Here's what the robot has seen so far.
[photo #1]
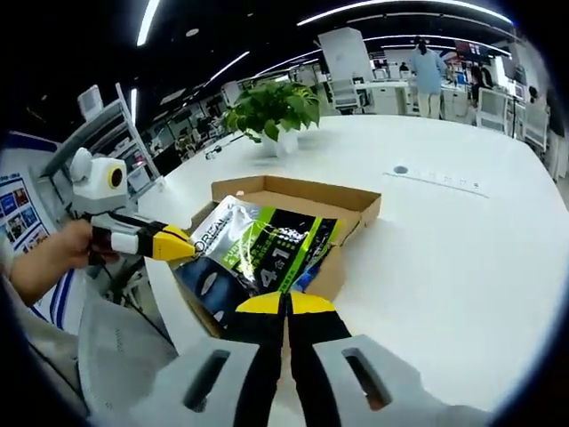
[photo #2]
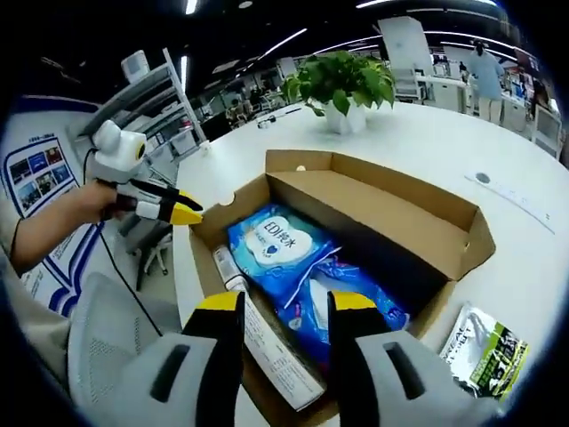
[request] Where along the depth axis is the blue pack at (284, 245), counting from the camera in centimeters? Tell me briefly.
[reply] 23.3 centimetres, roughly.
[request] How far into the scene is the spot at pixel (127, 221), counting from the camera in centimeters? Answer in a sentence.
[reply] The depth is 139.8 centimetres.
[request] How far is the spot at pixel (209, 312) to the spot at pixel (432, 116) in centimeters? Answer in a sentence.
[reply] They're about 88.1 centimetres apart.
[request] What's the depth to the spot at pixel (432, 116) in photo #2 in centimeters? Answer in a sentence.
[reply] It's roughly 51.0 centimetres from the lens.
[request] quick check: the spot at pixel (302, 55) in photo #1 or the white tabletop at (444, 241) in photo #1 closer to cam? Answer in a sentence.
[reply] The nearer one is the white tabletop at (444, 241) in photo #1.
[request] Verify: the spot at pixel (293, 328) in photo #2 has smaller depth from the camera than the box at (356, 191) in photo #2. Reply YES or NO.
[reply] YES
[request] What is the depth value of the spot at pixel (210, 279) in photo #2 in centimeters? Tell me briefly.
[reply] Close to 19.5 centimetres.
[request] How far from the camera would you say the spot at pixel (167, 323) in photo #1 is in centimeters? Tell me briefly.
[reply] Depth: 26.2 centimetres.
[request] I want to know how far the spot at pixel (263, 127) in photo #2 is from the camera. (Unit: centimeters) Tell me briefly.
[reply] 104.7 centimetres or so.
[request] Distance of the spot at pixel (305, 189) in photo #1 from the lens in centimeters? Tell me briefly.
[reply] Roughly 39.2 centimetres.
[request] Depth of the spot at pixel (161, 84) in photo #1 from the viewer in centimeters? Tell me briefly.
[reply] Maybe 337.4 centimetres.
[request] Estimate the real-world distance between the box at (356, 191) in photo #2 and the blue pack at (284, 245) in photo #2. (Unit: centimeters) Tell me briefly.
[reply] Approximately 12.6 centimetres.
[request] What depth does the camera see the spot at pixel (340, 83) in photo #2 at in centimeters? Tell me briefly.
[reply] Around 42.5 centimetres.
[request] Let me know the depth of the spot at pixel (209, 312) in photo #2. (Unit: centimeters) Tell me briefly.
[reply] Approximately 7.8 centimetres.
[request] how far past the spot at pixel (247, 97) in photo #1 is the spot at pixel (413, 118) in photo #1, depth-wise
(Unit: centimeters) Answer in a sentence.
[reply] The gap is 12.6 centimetres.
